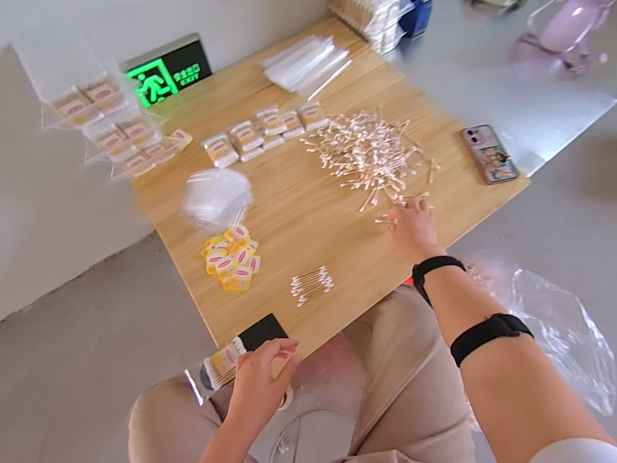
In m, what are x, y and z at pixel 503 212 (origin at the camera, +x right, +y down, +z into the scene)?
(0.783, -0.076, 1.062)

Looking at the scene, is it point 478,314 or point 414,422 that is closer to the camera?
point 478,314

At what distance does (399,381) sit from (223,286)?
372 millimetres

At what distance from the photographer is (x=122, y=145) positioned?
562 mm

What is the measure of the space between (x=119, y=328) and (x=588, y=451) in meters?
1.28

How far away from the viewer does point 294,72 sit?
2.354 ft

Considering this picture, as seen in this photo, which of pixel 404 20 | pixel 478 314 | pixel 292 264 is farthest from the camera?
pixel 404 20

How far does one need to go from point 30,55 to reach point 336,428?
3.759ft

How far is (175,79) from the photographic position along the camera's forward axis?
716 mm

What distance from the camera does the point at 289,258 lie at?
0.57 m

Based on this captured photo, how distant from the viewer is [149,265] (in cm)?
108.8

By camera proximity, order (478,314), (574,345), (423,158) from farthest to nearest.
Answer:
(574,345)
(423,158)
(478,314)

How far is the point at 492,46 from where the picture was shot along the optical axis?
968 mm

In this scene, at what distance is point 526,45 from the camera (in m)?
0.88

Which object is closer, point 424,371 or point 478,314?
point 478,314

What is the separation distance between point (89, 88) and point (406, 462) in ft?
2.62

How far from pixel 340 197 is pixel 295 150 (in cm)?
17.0

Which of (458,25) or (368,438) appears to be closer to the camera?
(368,438)

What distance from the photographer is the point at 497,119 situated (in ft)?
3.37

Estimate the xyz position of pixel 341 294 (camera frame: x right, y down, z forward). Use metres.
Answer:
(0.066, 0.127, 0.531)

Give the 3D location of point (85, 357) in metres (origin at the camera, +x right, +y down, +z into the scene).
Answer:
(-0.825, 0.466, 0.977)

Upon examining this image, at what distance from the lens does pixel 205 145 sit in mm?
646

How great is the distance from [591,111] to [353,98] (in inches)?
27.15
